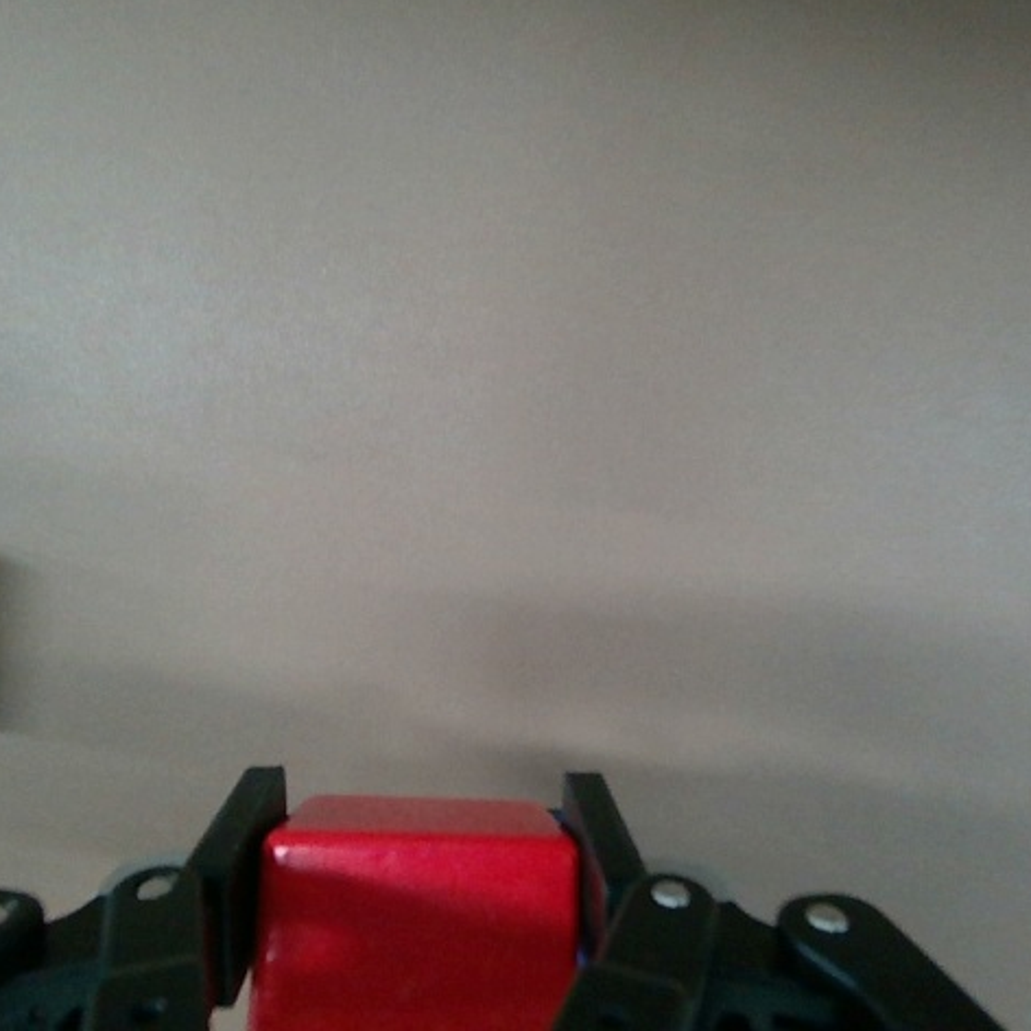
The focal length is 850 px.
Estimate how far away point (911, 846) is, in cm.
25.0
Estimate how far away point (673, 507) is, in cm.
24.7
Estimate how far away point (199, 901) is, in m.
0.116
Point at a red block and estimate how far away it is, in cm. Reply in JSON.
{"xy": [411, 911], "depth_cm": 13.7}
